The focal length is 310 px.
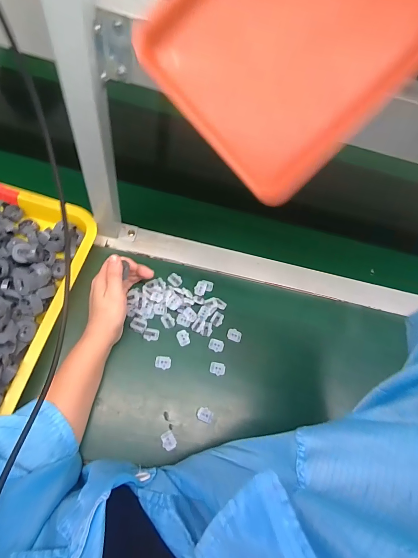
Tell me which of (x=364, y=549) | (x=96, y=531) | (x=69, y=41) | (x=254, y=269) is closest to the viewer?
(x=364, y=549)

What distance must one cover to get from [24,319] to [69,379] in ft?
0.34

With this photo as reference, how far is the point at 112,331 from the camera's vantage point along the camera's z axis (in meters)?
0.40

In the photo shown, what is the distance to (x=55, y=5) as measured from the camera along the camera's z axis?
228 millimetres

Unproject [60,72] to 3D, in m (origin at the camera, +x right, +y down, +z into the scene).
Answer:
(-0.131, -0.182, 0.273)

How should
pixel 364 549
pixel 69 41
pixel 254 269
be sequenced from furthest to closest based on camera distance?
1. pixel 254 269
2. pixel 69 41
3. pixel 364 549

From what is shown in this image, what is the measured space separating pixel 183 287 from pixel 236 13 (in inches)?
13.33

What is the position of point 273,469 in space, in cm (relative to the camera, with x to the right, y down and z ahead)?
(5.8, 16.8, 27.4)

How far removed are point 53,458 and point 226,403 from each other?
21.9 cm

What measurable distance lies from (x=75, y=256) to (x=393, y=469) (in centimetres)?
43.1

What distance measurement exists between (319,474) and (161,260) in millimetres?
361

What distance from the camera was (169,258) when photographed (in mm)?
513

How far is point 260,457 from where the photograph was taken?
292mm

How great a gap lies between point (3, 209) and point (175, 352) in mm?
346

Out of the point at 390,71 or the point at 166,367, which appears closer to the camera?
the point at 390,71

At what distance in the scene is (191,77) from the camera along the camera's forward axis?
24.0 centimetres

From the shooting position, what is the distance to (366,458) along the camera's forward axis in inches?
8.97

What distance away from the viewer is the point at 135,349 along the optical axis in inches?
17.23

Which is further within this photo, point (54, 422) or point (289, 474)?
point (54, 422)

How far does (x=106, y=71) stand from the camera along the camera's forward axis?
11.70 inches

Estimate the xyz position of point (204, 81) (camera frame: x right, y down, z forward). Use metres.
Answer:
(-0.003, -0.156, 0.244)

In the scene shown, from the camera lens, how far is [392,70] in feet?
0.75
